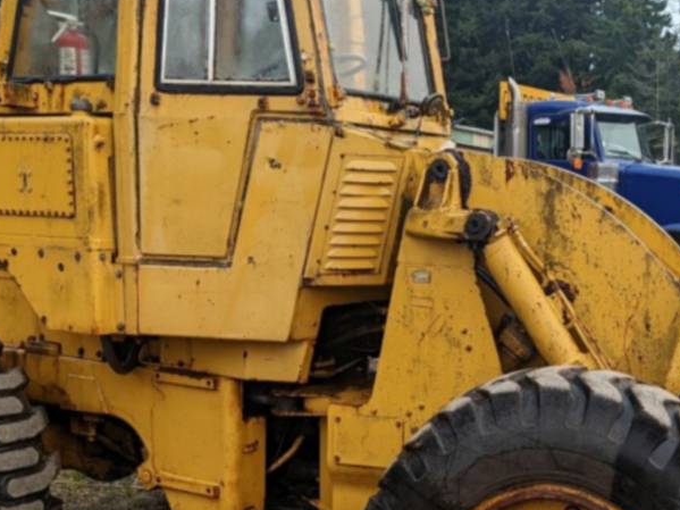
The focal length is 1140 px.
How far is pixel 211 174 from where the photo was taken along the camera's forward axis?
409 centimetres

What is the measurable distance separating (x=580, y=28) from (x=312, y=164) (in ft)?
151

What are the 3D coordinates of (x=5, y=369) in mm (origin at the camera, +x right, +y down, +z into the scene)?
(-1292, 457, 4638)

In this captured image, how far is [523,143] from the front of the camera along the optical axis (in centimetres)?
1401

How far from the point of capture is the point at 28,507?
13.7ft

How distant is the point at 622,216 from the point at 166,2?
1.75m

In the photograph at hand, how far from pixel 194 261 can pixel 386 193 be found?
713mm

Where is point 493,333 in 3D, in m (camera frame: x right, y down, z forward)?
(0.52, 0.26, 3.83)

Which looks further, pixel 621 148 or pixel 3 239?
pixel 621 148

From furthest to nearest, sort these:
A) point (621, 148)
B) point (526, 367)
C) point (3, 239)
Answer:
point (621, 148)
point (3, 239)
point (526, 367)

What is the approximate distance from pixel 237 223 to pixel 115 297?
1.76 ft

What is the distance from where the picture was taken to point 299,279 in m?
3.97

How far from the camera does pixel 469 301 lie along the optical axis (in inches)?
149

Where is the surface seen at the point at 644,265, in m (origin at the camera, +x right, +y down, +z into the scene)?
(1.01, 0.03, 3.71)

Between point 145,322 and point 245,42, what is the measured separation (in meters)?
1.04

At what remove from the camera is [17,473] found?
13.7 feet

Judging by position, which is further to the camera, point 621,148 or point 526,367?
point 621,148

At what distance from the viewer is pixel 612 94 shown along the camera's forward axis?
145 feet

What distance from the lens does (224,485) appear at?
13.8 feet

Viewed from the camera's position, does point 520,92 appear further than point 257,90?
Yes

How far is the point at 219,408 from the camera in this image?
4.23 meters

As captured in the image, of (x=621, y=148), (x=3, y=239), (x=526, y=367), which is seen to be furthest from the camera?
(x=621, y=148)

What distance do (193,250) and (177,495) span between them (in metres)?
0.96
